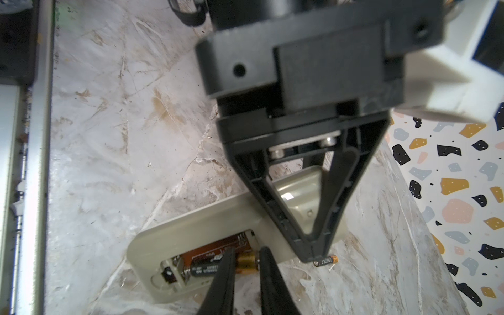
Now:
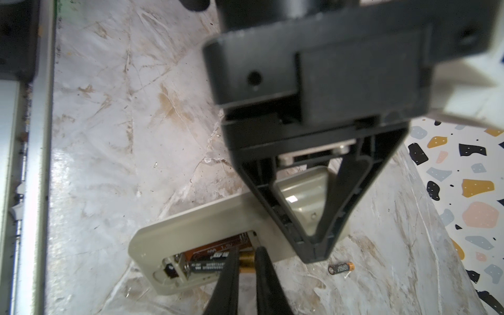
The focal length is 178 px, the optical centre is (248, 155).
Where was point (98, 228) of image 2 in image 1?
[94, 223]
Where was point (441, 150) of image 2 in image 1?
[421, 151]
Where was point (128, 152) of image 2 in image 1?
[123, 152]
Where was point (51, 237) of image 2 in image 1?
[50, 231]
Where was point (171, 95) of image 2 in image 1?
[164, 99]
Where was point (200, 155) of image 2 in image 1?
[192, 155]
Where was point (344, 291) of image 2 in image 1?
[328, 282]
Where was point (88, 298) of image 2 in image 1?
[86, 287]
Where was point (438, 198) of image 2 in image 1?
[419, 196]
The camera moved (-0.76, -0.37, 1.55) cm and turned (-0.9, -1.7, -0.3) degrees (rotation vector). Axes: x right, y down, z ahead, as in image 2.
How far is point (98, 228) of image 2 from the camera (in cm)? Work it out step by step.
Same point in image 1: (94, 223)
Lens distortion: small
Corrected for the turn = (94, 223) rotated by (0.9, 1.7, 0.3) degrees = (104, 217)
Shift in y = 217 - 228 = -11 px
Pixels from centre = 217 - 155 = 62 px
Depth = (focal length * move down - pixels from centre * move ahead) / shift = (178 * (-0.37) - 62 * 1.55) / (-11) = (-65.86 - 96.1) / (-11) = -161.96 / (-11) = 14.7 cm
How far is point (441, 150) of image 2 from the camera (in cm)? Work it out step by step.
Same point in image 1: (421, 151)
Lens distortion: small
Corrected for the turn = (421, 151) rotated by (0.9, 1.7, 0.3) degrees = (432, 149)
Shift in x = 432 - 441 = -9 px, too small to triangulate
Depth ≈ 47.0 cm
